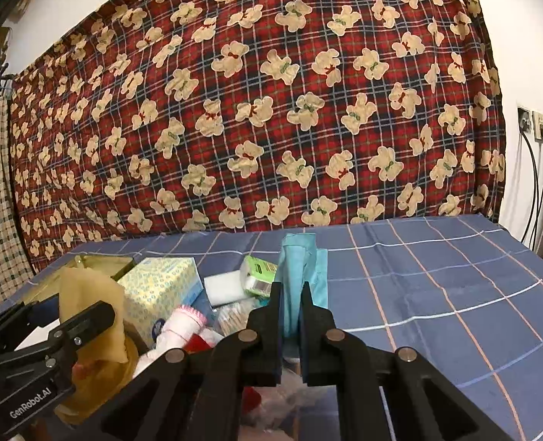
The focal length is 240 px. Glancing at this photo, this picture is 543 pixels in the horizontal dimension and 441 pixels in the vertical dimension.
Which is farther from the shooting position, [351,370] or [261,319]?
[261,319]

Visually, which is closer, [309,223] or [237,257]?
[237,257]

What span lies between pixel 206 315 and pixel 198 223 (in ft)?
0.975

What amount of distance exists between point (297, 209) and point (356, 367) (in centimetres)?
43.7

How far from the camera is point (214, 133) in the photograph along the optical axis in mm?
432

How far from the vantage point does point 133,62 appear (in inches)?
15.47

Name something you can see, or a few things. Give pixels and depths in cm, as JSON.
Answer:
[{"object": "blue checked tablecloth", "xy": [456, 301], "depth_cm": 19.9}, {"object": "folded blue cloth", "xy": [298, 271], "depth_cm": 10.9}]

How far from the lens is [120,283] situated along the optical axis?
24.4 cm

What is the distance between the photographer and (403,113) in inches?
15.02

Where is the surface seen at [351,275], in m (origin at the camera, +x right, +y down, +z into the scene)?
(0.109, 0.075, 0.300)

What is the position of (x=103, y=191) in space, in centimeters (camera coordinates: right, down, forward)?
(-44.0, -8.0, 49.6)

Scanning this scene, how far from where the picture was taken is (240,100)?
40.6cm

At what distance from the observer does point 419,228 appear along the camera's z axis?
0.399 m

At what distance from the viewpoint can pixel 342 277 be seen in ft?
0.990

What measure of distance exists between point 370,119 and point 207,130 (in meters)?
0.322

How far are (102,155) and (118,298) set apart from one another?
19.75 inches

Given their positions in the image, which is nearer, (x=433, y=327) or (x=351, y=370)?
(x=351, y=370)

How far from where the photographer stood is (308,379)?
6.4 centimetres
